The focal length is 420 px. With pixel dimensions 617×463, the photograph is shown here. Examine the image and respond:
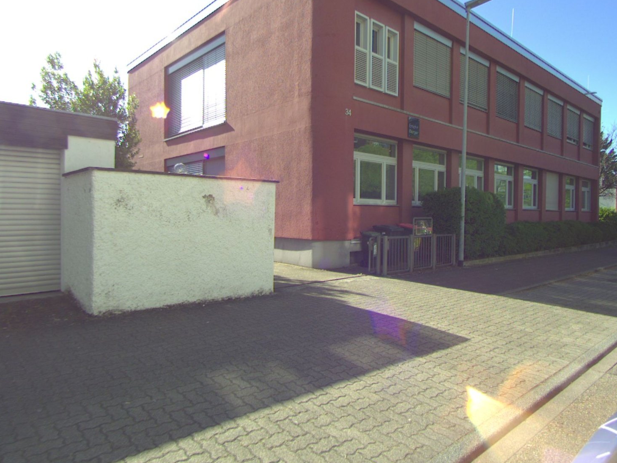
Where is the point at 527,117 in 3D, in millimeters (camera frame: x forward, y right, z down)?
(19333, 9693, -4886)

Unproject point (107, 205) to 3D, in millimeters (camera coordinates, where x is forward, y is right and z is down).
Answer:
(5375, -2660, -336)

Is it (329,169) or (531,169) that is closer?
(329,169)

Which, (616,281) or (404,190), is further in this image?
(404,190)

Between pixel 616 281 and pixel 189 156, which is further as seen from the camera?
pixel 189 156

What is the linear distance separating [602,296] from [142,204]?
8.70 meters

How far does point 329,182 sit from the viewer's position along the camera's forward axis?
10.7 meters

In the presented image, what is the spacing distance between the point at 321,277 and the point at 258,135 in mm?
5234

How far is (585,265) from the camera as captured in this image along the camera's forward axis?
13245mm

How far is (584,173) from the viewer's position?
25.3m

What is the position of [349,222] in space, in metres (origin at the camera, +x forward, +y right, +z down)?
(11.10, 1.07, -0.23)

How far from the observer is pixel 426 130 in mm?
13447

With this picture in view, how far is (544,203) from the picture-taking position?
2145cm

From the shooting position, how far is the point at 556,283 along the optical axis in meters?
10.0

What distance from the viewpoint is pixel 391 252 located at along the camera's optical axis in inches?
412

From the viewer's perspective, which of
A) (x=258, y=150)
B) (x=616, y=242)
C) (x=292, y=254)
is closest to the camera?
(x=292, y=254)

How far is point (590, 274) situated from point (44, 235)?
1295cm

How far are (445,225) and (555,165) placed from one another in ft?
42.0

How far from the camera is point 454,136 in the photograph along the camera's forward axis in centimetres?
1467

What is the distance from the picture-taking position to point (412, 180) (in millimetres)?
13290

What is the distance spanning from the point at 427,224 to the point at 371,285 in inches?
217

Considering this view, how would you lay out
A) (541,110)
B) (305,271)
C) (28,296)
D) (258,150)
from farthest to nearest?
1. (541,110)
2. (258,150)
3. (305,271)
4. (28,296)

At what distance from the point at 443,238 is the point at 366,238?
2.47 metres
